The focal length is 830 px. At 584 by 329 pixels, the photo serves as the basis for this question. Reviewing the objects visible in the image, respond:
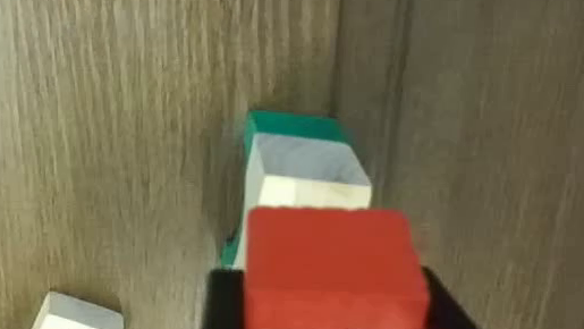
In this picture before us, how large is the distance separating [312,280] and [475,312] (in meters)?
0.194

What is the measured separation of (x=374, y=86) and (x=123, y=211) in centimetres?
9.3

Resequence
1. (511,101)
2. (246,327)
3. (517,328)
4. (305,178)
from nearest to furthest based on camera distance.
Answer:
1. (246,327)
2. (305,178)
3. (511,101)
4. (517,328)

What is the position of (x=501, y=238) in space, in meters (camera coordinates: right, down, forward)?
(0.075, 0.027, 0.312)

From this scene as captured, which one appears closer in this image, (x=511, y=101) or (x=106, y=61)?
(x=106, y=61)

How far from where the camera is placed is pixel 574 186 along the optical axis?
307 millimetres

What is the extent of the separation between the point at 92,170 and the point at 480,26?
132mm

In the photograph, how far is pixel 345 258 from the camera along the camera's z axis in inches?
6.00

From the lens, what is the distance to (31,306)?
0.288m

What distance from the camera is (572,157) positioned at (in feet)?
0.991

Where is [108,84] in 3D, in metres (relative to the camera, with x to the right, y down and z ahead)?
(-0.058, -0.025, 0.260)

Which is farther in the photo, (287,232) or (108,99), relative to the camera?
(108,99)

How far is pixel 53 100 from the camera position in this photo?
10.17 inches

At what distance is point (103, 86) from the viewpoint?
26.0cm

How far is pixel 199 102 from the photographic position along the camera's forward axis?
26.8 centimetres

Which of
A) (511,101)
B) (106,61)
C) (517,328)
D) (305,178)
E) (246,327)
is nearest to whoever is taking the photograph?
(246,327)

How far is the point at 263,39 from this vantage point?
0.263m

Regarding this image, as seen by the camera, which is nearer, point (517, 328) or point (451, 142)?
point (451, 142)

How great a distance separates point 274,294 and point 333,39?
13.9 cm

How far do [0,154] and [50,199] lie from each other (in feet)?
0.073

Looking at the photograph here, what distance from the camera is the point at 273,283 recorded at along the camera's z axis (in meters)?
0.145

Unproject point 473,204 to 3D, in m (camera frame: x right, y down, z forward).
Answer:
(0.063, 0.015, 0.303)

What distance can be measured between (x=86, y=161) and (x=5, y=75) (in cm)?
3.8
